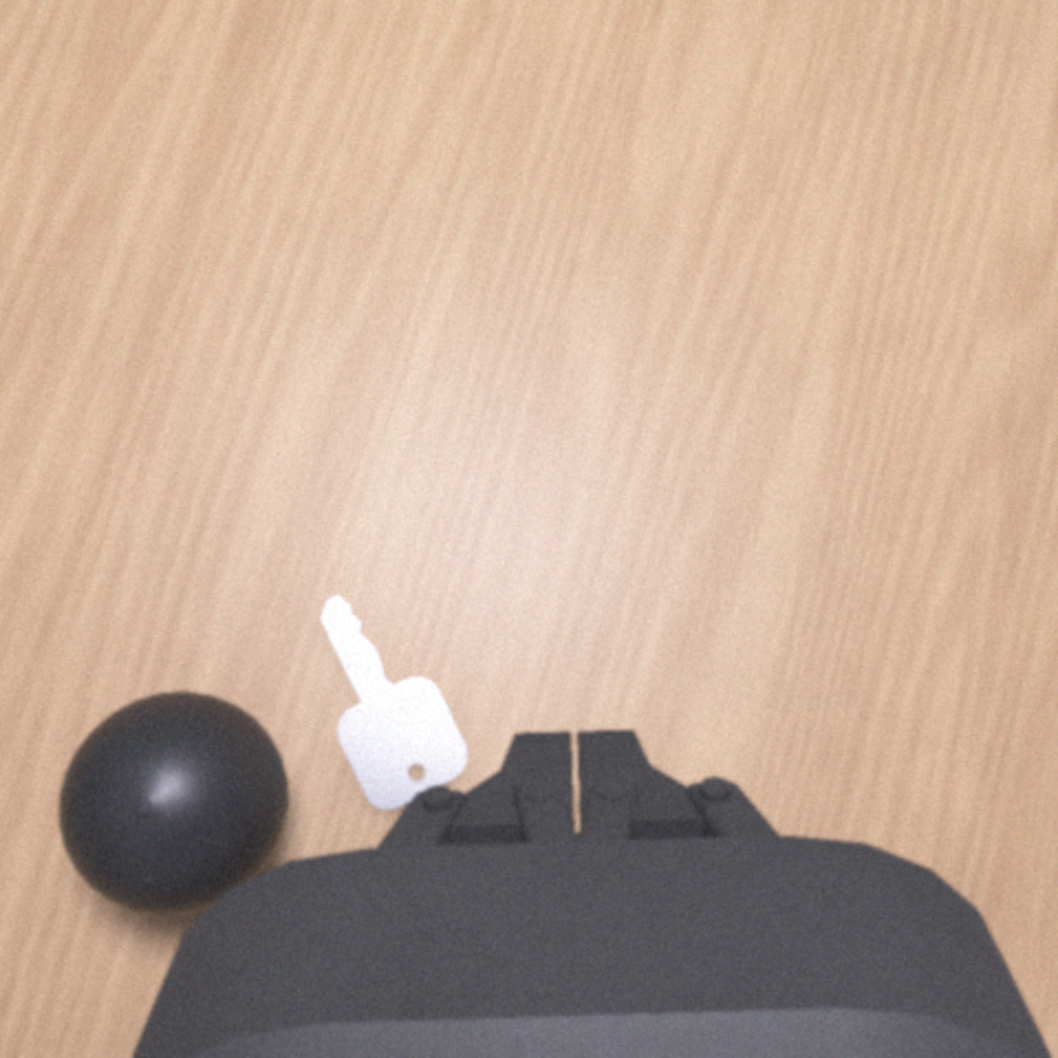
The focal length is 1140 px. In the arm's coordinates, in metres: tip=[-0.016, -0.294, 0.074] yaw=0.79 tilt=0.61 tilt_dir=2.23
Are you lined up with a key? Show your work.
Key: at (391, 721)
Going straight down, the gripper lands at: (550, 766)
Offset right in the image: about -0.035 m
Offset up in the image: about 0.011 m
Image right, in the arm's axes = (cos(yaw), sin(yaw)) = (cos(0.79), sin(0.79)) = (0.704, 0.710)
Image up, in the arm's axes = (-sin(yaw), cos(yaw)) = (-0.710, 0.704)
Move = offset right * image right + offset up * image up = -0.035 * (0.704, 0.710) + 0.011 * (-0.710, 0.704) = (-0.032, -0.017) m
New position = tip + move = (-0.016, -0.294) + (-0.032, -0.017) = (-0.048, -0.311) m
Distance to move = sqrt((-0.032)^2 + (-0.017)^2) = 0.036 m
Lined up (within 0.02 m)? 0.036 >= 0.02, so no
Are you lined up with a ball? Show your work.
Ball: at (173, 803)
Going straight down, the gripper lands at: (550, 766)
Offset right in the image: about -0.071 m
Offset up in the image: about -0.003 m
Image right, in the arm's axes = (cos(yaw), sin(yaw)) = (cos(0.79), sin(0.79)) = (0.704, 0.710)
Image up, in the arm's axes = (-sin(yaw), cos(yaw)) = (-0.710, 0.704)
Move = offset right * image right + offset up * image up = -0.071 * (0.704, 0.710) + (-0.003) * (-0.710, 0.704) = (-0.048, -0.053) m
New position = tip + move = (-0.016, -0.294) + (-0.048, -0.053) = (-0.064, -0.347) m
Distance to move = sqrt((-0.048)^2 + (-0.053)^2) = 0.072 m
Lined up (within 0.02 m)? 0.072 >= 0.02, so no
